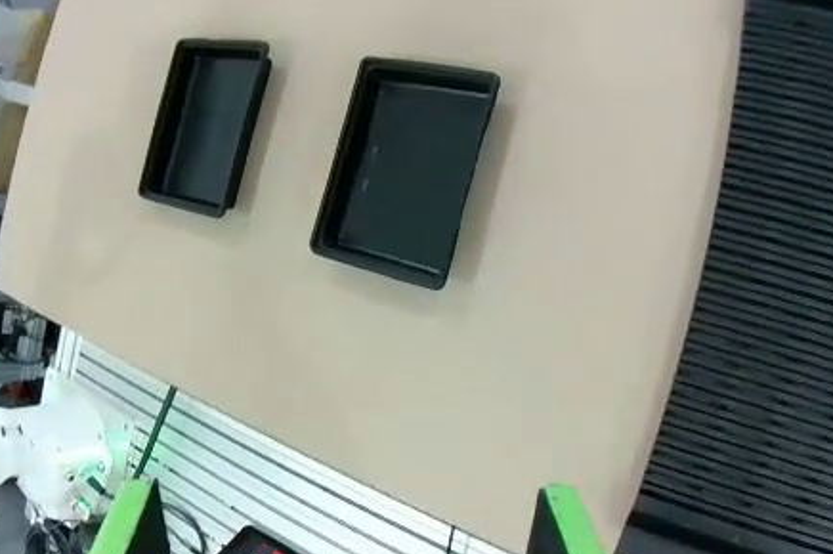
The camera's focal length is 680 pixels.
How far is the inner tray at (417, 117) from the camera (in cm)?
62.6
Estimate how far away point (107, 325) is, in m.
0.824
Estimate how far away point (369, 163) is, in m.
0.630
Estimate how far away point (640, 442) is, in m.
0.495
